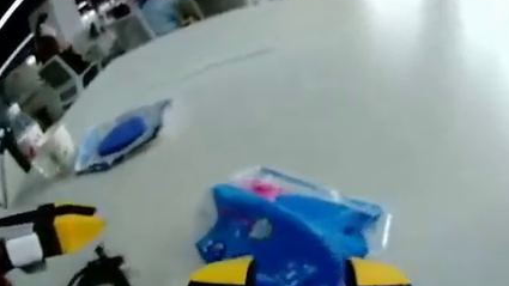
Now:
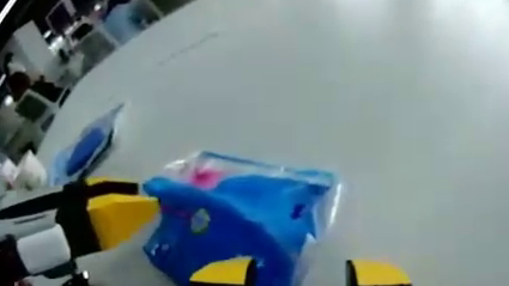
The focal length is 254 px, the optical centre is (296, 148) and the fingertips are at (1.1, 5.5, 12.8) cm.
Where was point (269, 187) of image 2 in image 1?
[327, 208]
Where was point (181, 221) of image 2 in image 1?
[241, 226]
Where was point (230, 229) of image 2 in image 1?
[294, 239]
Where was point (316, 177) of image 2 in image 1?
[367, 207]
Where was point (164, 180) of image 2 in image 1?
[231, 188]
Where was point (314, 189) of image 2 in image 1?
[365, 216]
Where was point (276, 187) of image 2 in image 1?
[333, 208]
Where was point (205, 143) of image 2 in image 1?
[254, 155]
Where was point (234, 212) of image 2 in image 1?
[301, 225]
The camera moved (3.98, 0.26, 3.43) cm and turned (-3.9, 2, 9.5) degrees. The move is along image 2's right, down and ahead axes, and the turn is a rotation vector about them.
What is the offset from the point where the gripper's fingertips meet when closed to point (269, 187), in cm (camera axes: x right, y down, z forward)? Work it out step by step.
Same point in image 1: (327, 208)
Lens distortion: small
Without the rotation = (327, 208) rotated by (3.9, -2, -9.5) degrees = (326, 185)
Parallax in x = 326 - 269 = 57 px
Pixels from centre = 326 - 296 = 30 px
Depth = (focal length * move right - pixels from centre * move ahead) / parallax = (254 * 3.98 - 30 * 3.43) / 57 = (1010.92 - 102.9) / 57 = 908.02 / 57 = 15.9 cm
Right of the camera = (x - centre x) * depth / focal length = (269 - 296) * 15.9 / 254 = -1.7 cm
Down from the camera = (y - centre y) * depth / focal length = (187 - 148) * 15.9 / 254 = 2.4 cm
Offset = (right, down, depth) - fingertips = (-1.7, 2.4, 15.9) - (1.1, 5.5, 12.8) = (-2.8, -3.1, 3.1) cm
Between the fingers? no
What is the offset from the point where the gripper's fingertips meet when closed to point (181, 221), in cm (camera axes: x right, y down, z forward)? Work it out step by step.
Same point in image 1: (241, 226)
Lens distortion: too large to triangulate
Depth ~ 16.1 cm
Right of the camera ~ -8.1 cm
Down from the camera ~ 5.2 cm
Offset = (right, down, depth) - fingertips = (-8.1, 5.2, 16.1) - (1.1, 5.5, 12.8) = (-9.2, -0.3, 3.3) cm
Between the fingers? no
